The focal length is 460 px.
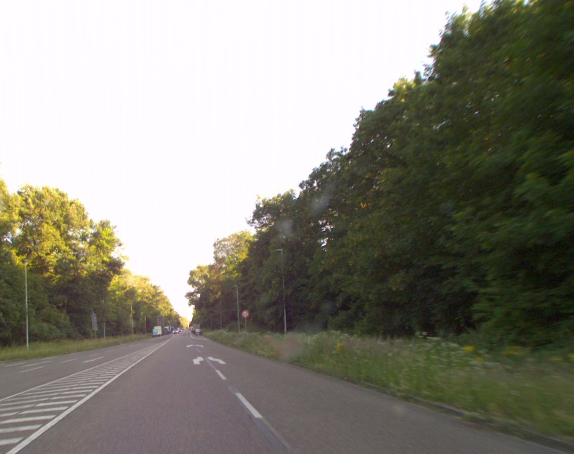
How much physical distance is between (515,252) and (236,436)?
11011 mm

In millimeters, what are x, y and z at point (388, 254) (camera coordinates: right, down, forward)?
(4320, 1352, 22546)

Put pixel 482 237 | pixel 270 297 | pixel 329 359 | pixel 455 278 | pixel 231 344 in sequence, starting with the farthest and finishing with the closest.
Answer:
pixel 270 297 > pixel 231 344 > pixel 455 278 > pixel 329 359 > pixel 482 237

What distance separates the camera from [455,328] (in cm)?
2442

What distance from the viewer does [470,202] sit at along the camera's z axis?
18444mm

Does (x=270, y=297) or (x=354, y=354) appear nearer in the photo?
(x=354, y=354)

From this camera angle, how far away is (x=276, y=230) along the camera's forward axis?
4921cm

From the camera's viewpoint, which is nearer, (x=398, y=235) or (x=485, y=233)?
(x=485, y=233)

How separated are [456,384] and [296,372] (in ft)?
24.9

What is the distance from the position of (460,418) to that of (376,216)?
15.4 metres

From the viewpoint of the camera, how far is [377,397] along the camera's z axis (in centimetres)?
1102

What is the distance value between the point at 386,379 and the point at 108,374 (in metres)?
9.53

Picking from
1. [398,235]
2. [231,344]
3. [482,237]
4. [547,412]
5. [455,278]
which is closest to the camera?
[547,412]

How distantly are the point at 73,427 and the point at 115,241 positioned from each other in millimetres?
54695

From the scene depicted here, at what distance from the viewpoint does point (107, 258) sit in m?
59.6

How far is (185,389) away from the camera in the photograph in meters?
11.2

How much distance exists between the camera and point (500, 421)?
281 inches

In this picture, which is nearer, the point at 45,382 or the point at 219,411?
the point at 219,411

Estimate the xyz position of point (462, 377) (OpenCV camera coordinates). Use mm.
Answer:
(3302, 2922, 9548)

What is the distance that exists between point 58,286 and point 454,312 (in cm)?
5869

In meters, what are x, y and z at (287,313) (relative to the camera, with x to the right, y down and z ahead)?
(-0.10, 8.50, 46.26)

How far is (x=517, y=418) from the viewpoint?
23.9 feet

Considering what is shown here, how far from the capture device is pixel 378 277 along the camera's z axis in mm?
25659
